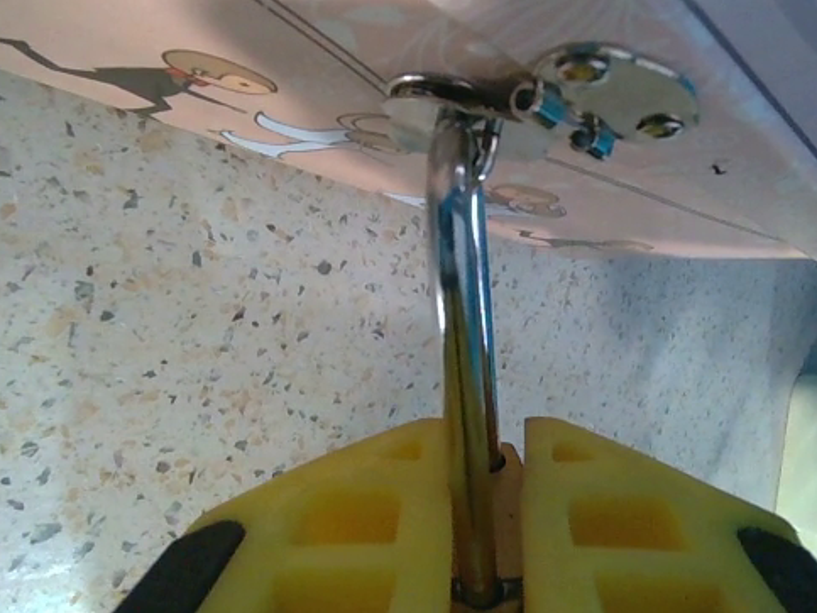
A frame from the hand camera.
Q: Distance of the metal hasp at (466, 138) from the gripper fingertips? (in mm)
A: approx 51 mm
